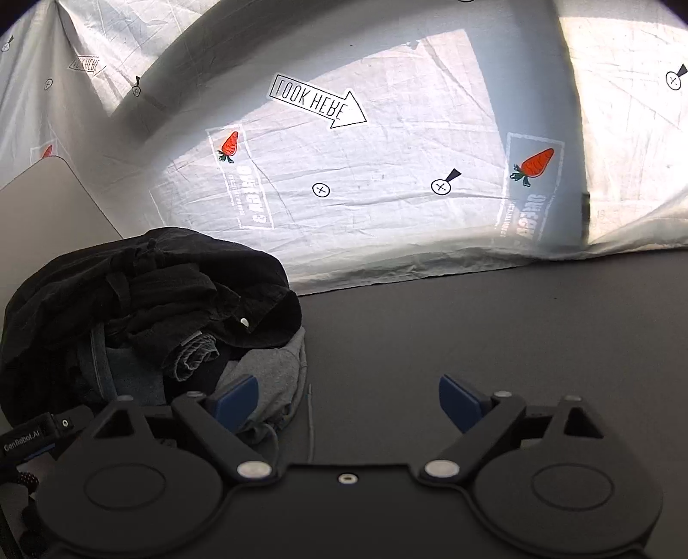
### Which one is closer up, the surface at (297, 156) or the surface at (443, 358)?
The surface at (443, 358), by the look of it.

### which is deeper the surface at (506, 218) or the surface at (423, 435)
The surface at (506, 218) lies farther out.

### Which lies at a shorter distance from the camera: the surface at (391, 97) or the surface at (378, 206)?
Should be the surface at (391, 97).

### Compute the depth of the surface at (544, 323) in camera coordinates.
I'd estimate 15 inches.

